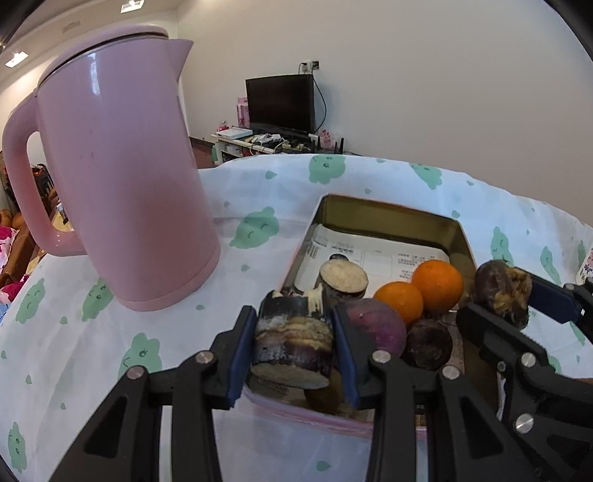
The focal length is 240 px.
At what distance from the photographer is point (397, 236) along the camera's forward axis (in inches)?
9.57

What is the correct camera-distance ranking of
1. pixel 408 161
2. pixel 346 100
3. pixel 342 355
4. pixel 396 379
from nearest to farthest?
pixel 396 379 → pixel 342 355 → pixel 408 161 → pixel 346 100

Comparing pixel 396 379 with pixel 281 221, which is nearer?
pixel 396 379

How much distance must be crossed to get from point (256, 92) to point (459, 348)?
2.109m

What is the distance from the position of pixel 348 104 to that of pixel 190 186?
4.951 ft

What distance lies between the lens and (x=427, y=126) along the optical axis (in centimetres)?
105.4

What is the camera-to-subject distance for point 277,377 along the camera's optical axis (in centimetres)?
9.6

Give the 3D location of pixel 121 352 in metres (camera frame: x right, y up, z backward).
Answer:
(-0.149, -0.092, -0.144)

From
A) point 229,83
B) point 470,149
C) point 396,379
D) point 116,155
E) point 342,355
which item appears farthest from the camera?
point 229,83

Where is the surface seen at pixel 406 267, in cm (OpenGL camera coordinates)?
(10.9, -2.6, -21.6)

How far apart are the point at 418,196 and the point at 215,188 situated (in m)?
0.250

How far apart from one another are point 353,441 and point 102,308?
0.255 meters

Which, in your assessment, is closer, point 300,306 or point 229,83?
point 300,306

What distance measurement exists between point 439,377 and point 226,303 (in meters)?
0.170

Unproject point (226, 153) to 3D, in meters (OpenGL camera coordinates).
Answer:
(-0.698, 0.880, -2.179)

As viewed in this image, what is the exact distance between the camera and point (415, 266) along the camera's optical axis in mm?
216

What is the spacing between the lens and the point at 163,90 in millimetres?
125

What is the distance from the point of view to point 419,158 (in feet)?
3.894

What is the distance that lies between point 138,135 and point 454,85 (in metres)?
1.369

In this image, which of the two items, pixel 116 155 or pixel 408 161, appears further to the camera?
pixel 408 161

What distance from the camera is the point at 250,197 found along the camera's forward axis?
0.276 metres

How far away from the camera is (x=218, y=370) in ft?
0.232

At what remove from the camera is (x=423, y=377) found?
6.6 cm
